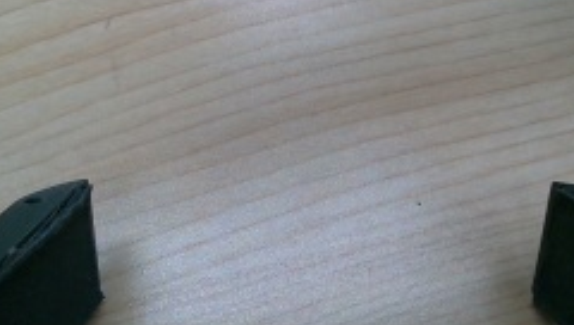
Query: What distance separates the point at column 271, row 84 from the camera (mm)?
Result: 123 mm
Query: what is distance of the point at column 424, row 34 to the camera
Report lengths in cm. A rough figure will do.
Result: 13 cm
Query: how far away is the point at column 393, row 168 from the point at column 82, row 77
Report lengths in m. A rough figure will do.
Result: 0.08 m
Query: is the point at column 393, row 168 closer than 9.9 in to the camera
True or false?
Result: true
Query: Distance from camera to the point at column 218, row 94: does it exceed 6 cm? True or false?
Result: true
